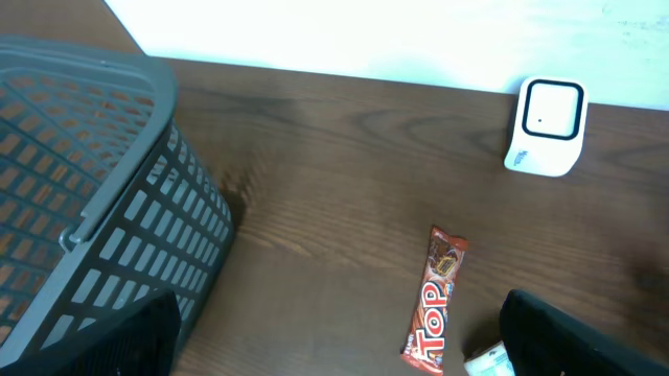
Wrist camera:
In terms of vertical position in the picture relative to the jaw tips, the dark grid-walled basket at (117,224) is further up.
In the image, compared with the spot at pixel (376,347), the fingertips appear higher.
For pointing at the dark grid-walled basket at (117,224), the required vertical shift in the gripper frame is down.
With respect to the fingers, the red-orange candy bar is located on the right.
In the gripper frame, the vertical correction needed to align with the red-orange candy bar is 27.6 centimeters down.
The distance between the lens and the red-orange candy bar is 41.4 centimeters.
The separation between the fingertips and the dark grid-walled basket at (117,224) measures 25.2 centimeters.
